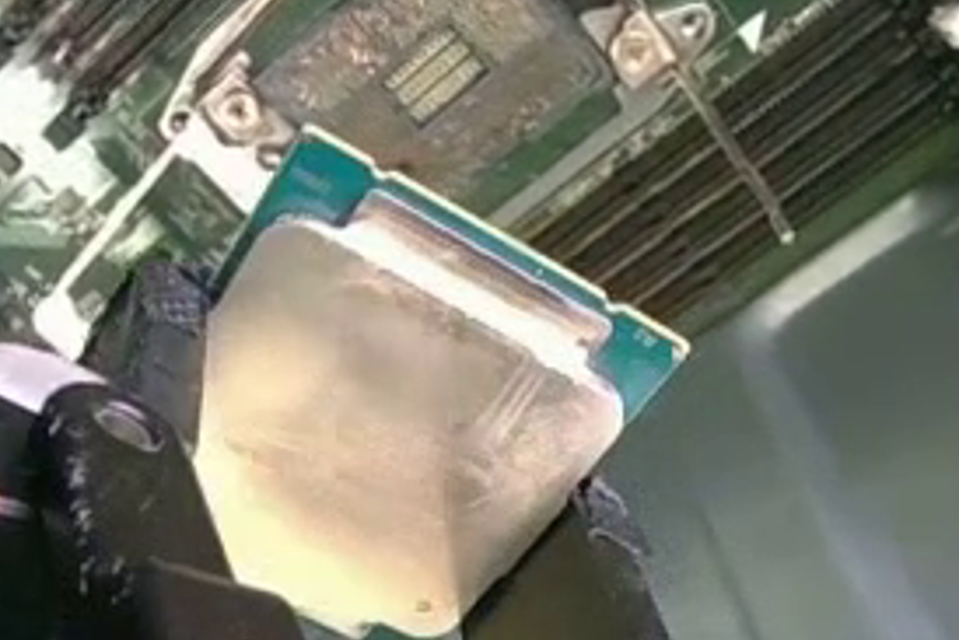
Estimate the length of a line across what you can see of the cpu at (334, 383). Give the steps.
Real size ~ 4.2 cm
Edges: (207, 309), (555, 512)
Size in the image = sqrt((555 - 207)**2 + (512 - 309)**2) = 403 px
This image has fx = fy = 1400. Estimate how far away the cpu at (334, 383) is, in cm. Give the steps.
Distance from the camera = focal length * real size / size in the image = 1400 * 4.2 / 403 = 14.6 cm
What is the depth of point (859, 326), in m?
0.298
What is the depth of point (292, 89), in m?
0.293
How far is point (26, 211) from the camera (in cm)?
31.4
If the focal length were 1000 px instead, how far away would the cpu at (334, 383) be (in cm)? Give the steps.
Distance from the camera = focal length * real size / size in the image = 1000 * 4.2 / 403 = 10.4 cm
